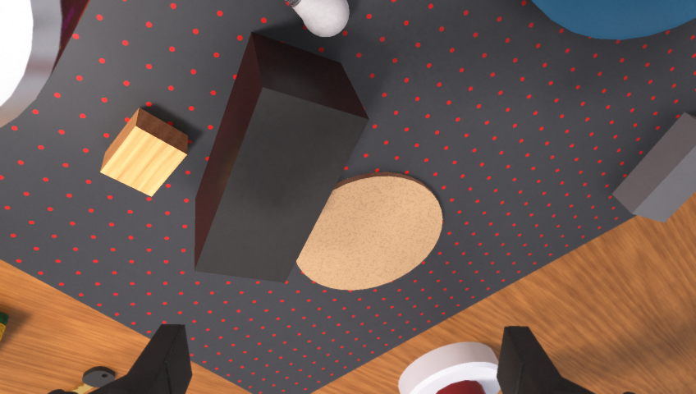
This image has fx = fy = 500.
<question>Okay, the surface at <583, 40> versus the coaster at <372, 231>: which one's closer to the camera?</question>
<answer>The surface at <583, 40>.</answer>
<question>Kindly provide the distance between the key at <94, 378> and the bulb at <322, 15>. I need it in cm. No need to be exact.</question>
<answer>About 28 centimetres.</answer>
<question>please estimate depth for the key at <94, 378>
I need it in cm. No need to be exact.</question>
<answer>About 33 centimetres.</answer>
